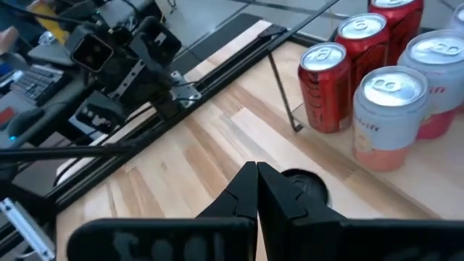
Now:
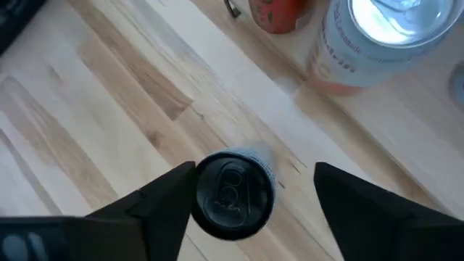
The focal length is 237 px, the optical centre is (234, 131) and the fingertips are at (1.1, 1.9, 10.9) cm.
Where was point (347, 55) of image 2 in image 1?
[369, 118]
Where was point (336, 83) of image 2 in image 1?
[372, 151]
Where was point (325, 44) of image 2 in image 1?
[355, 119]
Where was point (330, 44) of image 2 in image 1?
[358, 116]
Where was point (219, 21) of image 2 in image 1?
[286, 135]
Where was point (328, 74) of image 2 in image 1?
[363, 142]
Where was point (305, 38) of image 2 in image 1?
[348, 134]
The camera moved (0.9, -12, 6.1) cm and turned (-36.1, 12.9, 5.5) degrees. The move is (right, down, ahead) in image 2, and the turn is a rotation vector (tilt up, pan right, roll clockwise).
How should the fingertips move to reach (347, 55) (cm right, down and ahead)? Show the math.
Match in image 1: (369, 118)
Lens distortion: small
Corrected for the turn = (369, 118) rotated by (36.1, -12.9, -5.5) degrees = (321, -65)
Disparity in y = -65 - 55 = -120 px
Pixels from centre = -65 - 131 = -196 px
Depth = (focal length * move down - pixels from centre * move ahead) / disparity = (237 * (-12) - (-196) * 6.1) / (-120) = (-2844 - (-1195.6)) / (-120) = -1648.4 / (-120) = 13.7 cm
Right of the camera = (x - centre x) * depth / focal length = (347 - 234) * 13.7 / 237 = 6.5 cm
Down from the camera = (y - centre y) * depth / focal length = (55 - 131) * 13.7 / 237 = -4.4 cm
From the fingertips = (right, down, depth) - fingertips = (6.5, -4.4, 13.7) - (1.1, 1.9, 10.9) = (5.4, -6.3, 2.8) cm
Would closing now pinch that exact spot? no
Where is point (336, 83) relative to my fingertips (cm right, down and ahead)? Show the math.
Match in image 1: (372, 151)
Lens distortion: small
Corrected for the turn = (372, 151) rotated by (36.1, -12.9, -5.5) degrees = (317, -20)
Disparity in y = -20 - 83 = -103 px
Pixels from centre = -20 - 131 = -151 px
Depth = (focal length * move down - pixels from centre * move ahead) / disparity = (237 * (-12) - (-151) * 6.1) / (-103) = (-2844 - (-921.1)) / (-103) = -1922.9 / (-103) = 18.7 cm
Right of the camera = (x - centre x) * depth / focal length = (336 - 234) * 18.7 / 237 = 8.0 cm
Down from the camera = (y - centre y) * depth / focal length = (83 - 131) * 18.7 / 237 = -3.8 cm
From the fingertips = (right, down, depth) - fingertips = (8.0, -3.8, 18.7) - (1.1, 1.9, 10.9) = (6.9, -5.7, 7.8) cm
Would closing now pinch that exact spot? no
